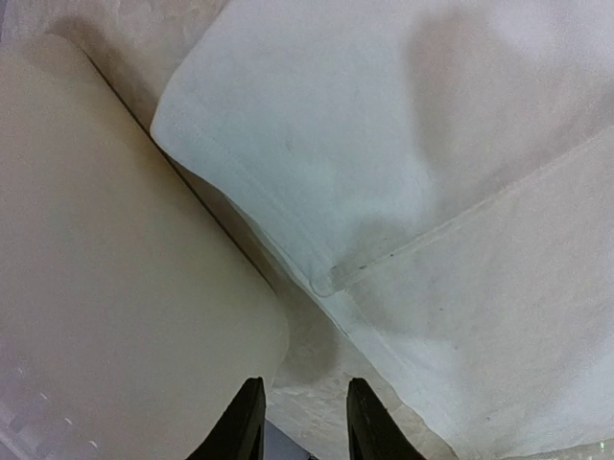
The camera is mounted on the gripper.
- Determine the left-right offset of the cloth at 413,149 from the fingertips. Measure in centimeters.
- Right: 4.0 centimeters
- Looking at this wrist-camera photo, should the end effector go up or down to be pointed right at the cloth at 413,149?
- Up
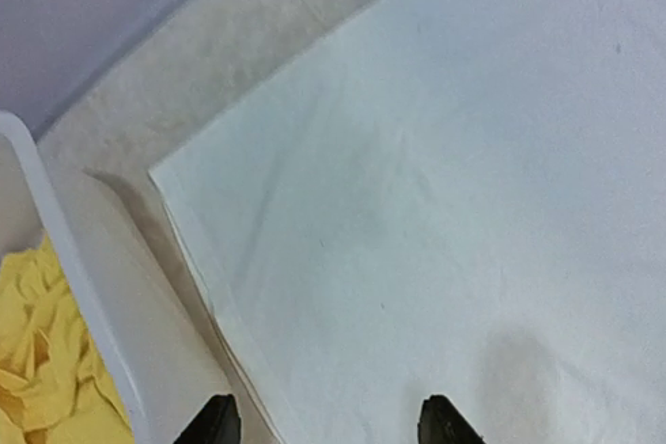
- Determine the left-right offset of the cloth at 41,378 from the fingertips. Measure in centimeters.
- Left: 25.5 centimeters
